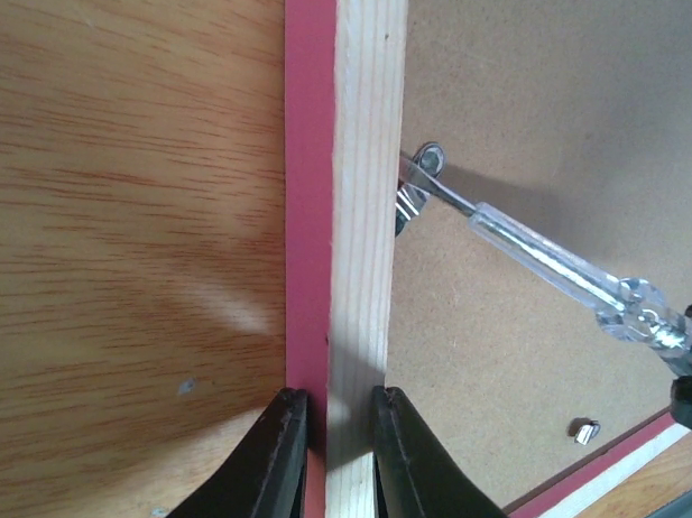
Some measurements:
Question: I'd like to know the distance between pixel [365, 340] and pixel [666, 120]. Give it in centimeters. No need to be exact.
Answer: Roughly 13 cm in a straight line.

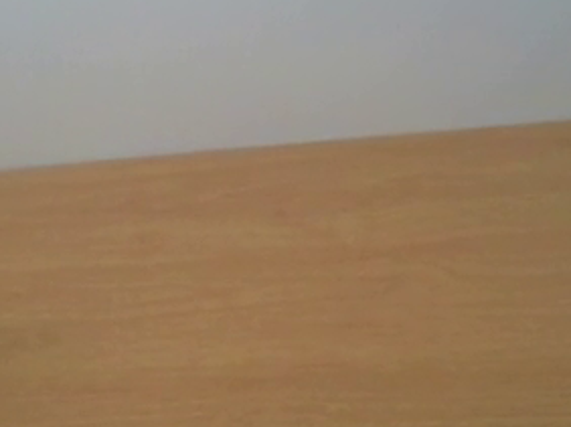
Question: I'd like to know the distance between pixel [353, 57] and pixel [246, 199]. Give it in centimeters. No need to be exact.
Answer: Roughly 14 cm in a straight line.

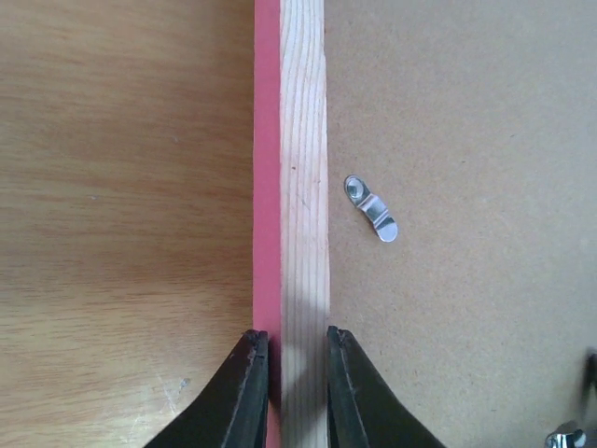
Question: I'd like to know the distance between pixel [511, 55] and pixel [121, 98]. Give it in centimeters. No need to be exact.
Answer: Roughly 23 cm in a straight line.

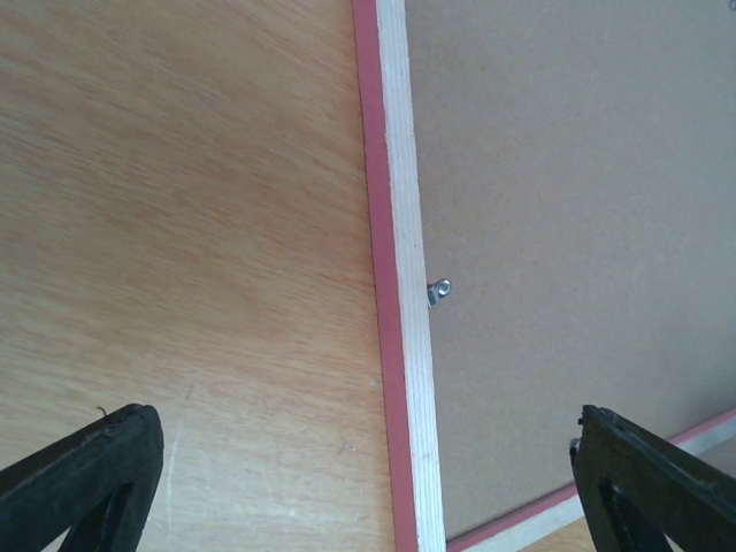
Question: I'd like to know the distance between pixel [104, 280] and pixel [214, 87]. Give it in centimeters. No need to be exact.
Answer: Roughly 8 cm in a straight line.

